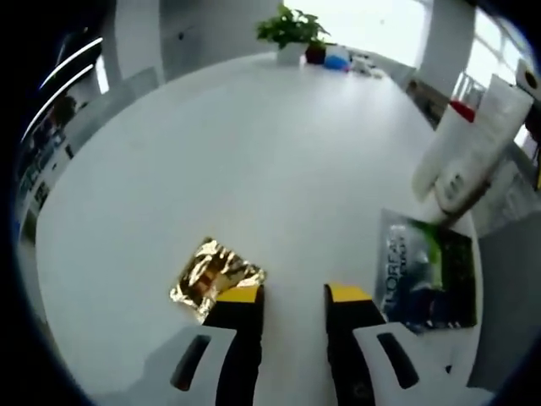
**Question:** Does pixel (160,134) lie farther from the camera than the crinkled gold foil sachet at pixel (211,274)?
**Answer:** yes

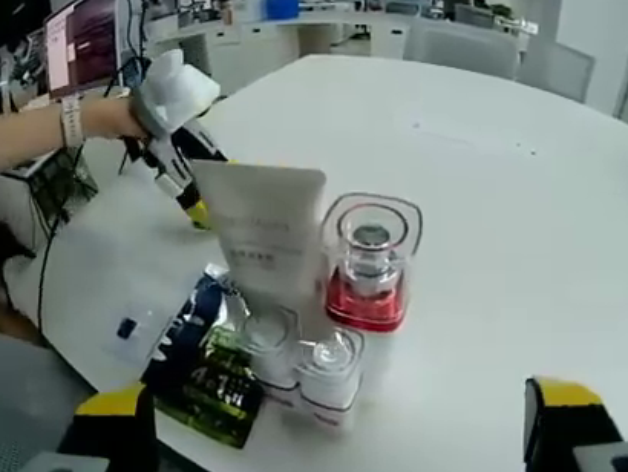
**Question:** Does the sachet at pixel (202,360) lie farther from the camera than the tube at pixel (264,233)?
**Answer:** yes

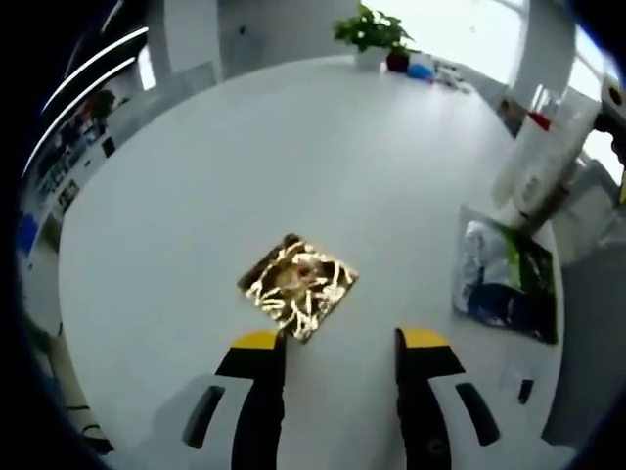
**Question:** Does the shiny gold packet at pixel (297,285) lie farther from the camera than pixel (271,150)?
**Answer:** no

